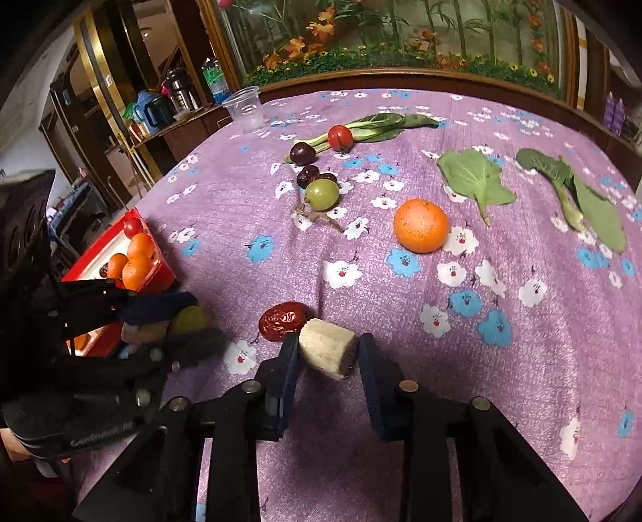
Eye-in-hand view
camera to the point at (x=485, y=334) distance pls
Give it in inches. I'd estimate 4.5 in.
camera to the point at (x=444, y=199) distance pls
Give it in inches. I'd estimate 7.0 in.
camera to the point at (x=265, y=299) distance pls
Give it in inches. I'd estimate 6.3 in.
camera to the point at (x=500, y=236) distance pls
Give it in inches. I'd estimate 5.8 in.
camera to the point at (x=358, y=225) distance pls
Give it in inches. I'd estimate 7.1 in.
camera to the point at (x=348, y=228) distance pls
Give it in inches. I'd estimate 7.2 in.
